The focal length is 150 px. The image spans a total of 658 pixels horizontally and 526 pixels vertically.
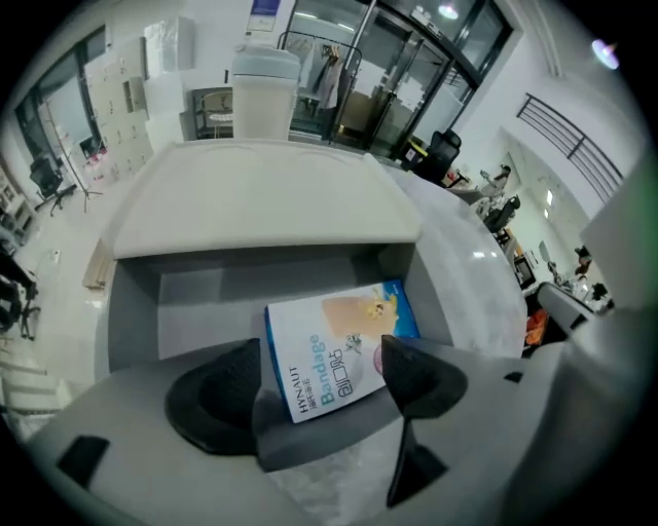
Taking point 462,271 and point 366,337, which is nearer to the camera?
point 366,337

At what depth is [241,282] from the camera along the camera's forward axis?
12.0 cm

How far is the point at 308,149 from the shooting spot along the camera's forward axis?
0.514 feet

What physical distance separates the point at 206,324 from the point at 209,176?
0.116m

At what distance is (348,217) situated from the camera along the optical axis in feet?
0.364

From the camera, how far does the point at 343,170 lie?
0.493 ft

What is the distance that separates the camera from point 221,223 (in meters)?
0.080

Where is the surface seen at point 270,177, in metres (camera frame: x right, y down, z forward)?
(-0.043, -0.070, 0.112)

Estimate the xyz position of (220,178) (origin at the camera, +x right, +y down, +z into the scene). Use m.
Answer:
(-0.080, -0.067, 0.098)

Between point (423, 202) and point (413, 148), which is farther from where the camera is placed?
point (413, 148)

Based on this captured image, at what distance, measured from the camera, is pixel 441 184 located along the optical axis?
1725 mm

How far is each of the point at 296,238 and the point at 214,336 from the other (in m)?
0.095

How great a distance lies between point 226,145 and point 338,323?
8.12 inches

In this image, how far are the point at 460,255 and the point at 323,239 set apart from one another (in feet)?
1.237

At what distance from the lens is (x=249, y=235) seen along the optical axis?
3.20 inches

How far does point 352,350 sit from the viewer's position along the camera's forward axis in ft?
0.346

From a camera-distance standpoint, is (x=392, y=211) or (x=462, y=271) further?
(x=462, y=271)

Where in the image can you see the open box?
(135, 309)
